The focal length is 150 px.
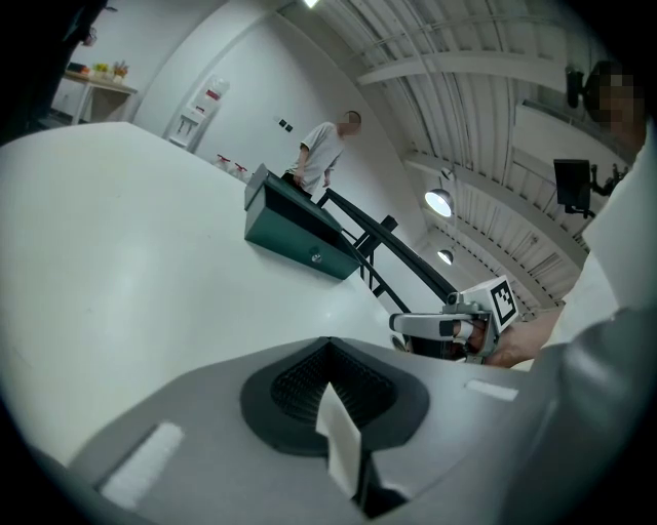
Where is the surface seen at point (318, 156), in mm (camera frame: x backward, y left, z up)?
(-1292, 105, 990)

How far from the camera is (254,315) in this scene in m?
0.133

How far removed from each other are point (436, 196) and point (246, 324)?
2607mm

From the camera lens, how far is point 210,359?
0.260 ft

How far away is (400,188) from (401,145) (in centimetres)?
93.0

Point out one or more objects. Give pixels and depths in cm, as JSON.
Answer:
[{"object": "box", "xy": [303, 239], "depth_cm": 24.1}]

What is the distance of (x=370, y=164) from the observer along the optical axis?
8.469ft

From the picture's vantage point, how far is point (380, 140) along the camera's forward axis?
240.3cm

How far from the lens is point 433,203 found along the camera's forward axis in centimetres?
212.7

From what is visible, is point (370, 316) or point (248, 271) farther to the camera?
point (370, 316)

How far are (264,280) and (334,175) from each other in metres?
2.722

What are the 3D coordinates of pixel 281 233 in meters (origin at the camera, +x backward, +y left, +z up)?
(-0.221, 0.071, 0.041)

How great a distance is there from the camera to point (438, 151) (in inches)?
82.06

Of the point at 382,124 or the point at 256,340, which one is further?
the point at 382,124

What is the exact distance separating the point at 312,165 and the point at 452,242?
4.531m

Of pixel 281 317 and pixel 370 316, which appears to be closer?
pixel 281 317

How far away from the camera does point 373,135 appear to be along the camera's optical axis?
2307mm

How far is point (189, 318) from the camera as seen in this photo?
3.38 inches
